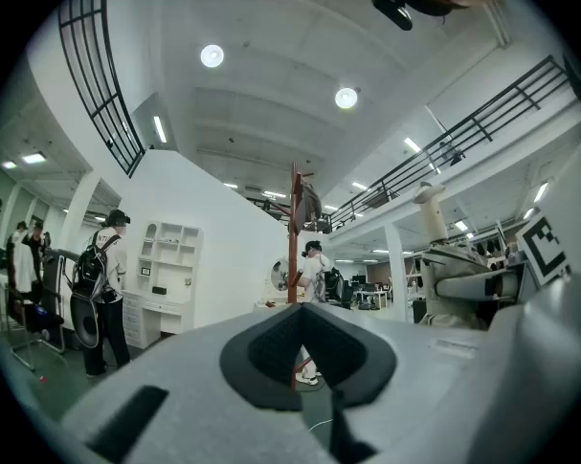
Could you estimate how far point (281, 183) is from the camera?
That's 610 cm.
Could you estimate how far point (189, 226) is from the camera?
That's 218 cm.
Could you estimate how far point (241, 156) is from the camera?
That's 492 cm.
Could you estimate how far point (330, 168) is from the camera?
That's 499 cm.
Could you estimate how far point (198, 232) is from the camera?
That's 217 cm.
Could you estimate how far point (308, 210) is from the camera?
That's 58 cm.
